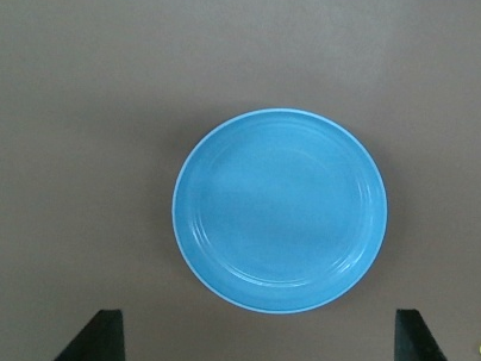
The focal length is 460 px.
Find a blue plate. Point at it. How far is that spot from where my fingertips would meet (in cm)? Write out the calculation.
Where the fingertips would meet: pixel (260, 319), depth: about 16.4 cm
Blue plate: pixel (279, 204), depth: about 44.4 cm
Ahead = object depth - fingertip depth = 44.4 - 16.4 = 28.0 cm
Right of the fingertips: about 0.0 cm
Down from the fingertips: about -0.5 cm
Straight-line distance = sqrt(ahead^2 + right^2 + down^2) = sqrt(28.0^2 + 0.0^2 + (-0.5)^2) = 28.0 cm
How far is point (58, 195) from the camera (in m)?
0.441
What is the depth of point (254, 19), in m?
0.418
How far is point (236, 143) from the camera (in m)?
0.427
